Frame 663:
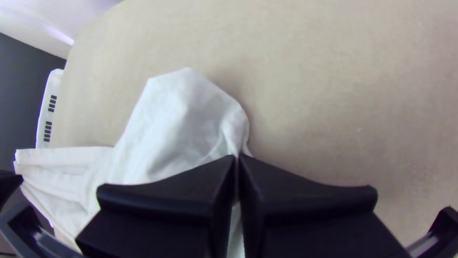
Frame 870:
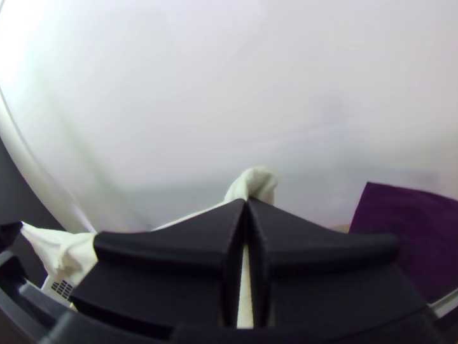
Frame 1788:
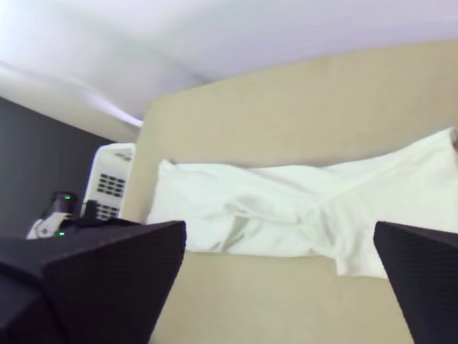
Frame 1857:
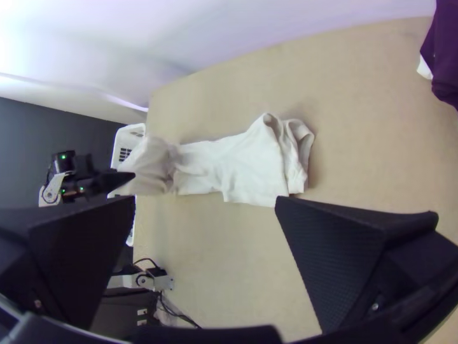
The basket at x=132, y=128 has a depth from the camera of 0.985 meters.
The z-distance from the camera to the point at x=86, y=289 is 0.057 meters.
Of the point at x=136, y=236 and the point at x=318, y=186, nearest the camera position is the point at x=318, y=186.
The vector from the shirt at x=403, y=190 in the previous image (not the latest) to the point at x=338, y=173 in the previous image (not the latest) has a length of 0.100 meters.
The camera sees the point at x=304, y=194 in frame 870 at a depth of 0.559 meters.
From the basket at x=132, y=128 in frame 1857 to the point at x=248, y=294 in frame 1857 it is 0.900 meters.
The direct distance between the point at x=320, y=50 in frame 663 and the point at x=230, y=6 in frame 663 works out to 0.087 meters.
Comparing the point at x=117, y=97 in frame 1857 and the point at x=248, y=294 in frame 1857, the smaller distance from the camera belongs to the point at x=248, y=294 in frame 1857.
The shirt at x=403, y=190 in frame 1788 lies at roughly 0.310 meters from the camera.
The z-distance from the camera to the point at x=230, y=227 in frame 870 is 0.063 meters.
